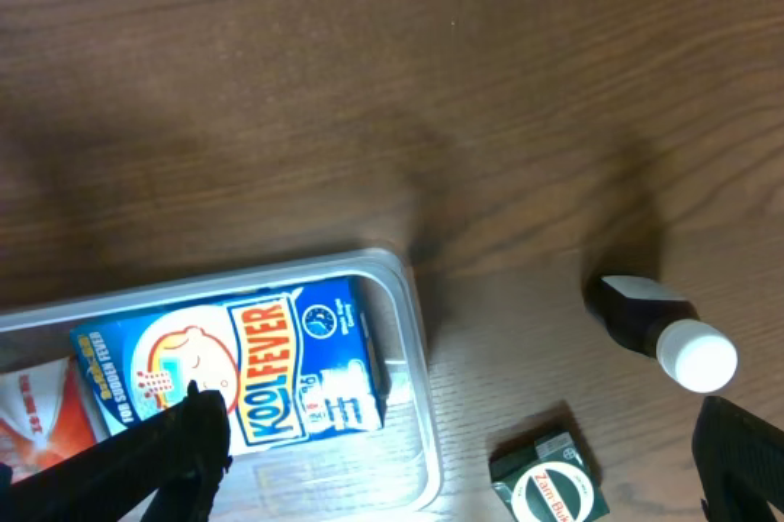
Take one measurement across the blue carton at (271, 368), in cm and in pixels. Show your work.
True size ≈ 17.0 cm
Opposite edges: (96, 398), (370, 352)
Size in pixels = √((370 − 96)² + (398 − 352)²) = 278 px
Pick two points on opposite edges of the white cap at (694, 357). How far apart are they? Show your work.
True size ≈ 3.0 cm
Opposite edges: (676, 381), (716, 329)
Size in pixels = √((716 − 676)² + (381 − 329)²) = 66 px
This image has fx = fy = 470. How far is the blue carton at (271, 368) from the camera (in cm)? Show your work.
Distance = focal length × true size ÷ size in pixels = 470 × 17.0 ÷ 278 = 28.7 cm
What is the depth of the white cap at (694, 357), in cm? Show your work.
Distance = focal length × true size ÷ size in pixels = 470 × 3.0 ÷ 66 = 21.4 cm
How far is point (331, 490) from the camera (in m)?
0.346
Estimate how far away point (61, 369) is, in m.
0.280
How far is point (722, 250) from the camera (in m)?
0.318
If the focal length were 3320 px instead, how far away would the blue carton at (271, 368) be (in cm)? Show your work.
Distance = focal length × true size ÷ size in pixels = 3320 × 17.0 ÷ 278 = 203.0 cm
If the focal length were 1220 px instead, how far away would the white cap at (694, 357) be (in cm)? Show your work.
Distance = focal length × true size ÷ size in pixels = 1220 × 3.0 ÷ 66 = 55.5 cm
